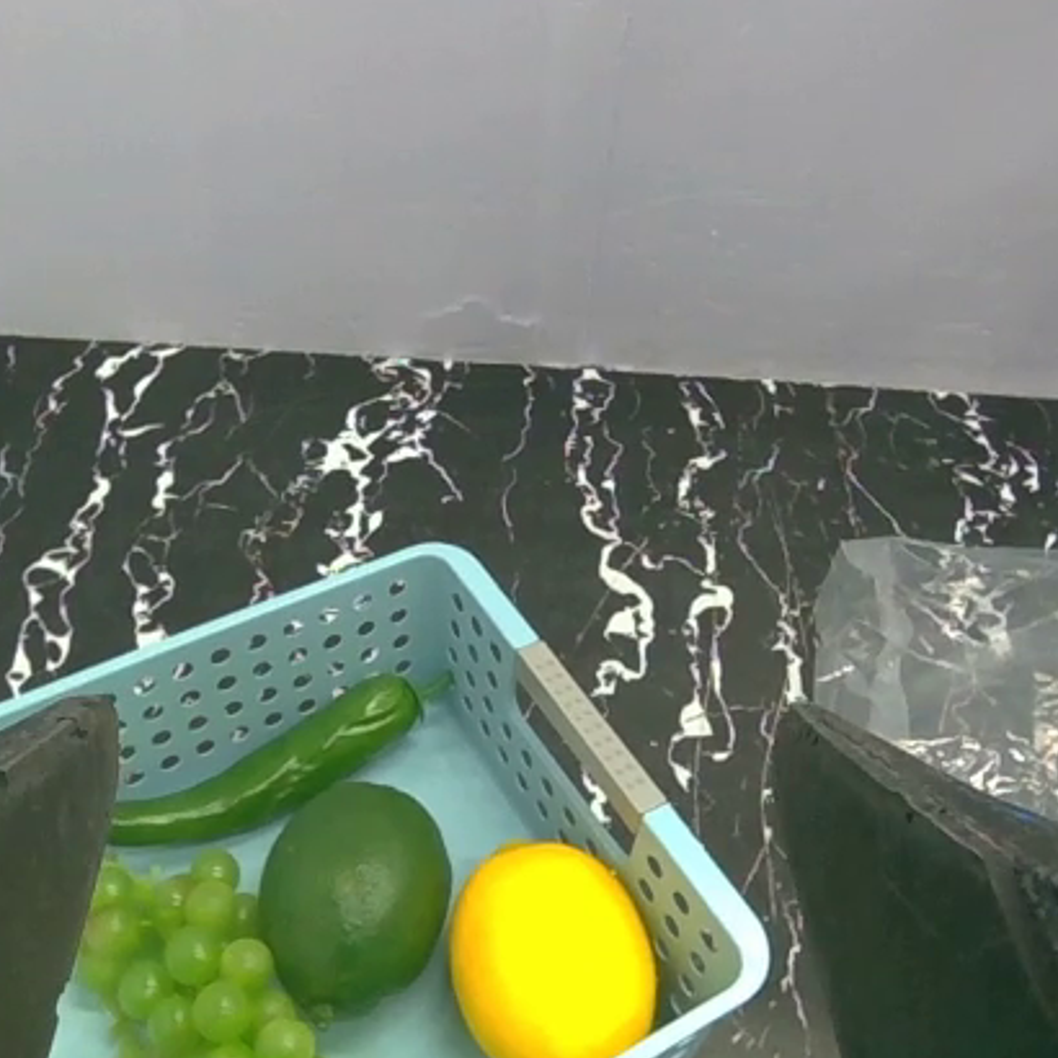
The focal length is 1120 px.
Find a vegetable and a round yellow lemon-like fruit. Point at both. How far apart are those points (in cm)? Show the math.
Vegetable: pixel (272, 780), depth ≈ 43.4 cm
Round yellow lemon-like fruit: pixel (550, 953), depth ≈ 35.1 cm
Gap in the image plane ≈ 10.9 cm
Depth gap = 43.4 - 35.1 = 8.3 cm
Straight-line distance = sqrt(gap in the image plane^2 + depth gap^2) = sqrt(10.9^2 + 8.3^2) = 13.7 cm
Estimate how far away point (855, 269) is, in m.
0.611
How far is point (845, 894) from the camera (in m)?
0.124
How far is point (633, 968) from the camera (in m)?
0.354
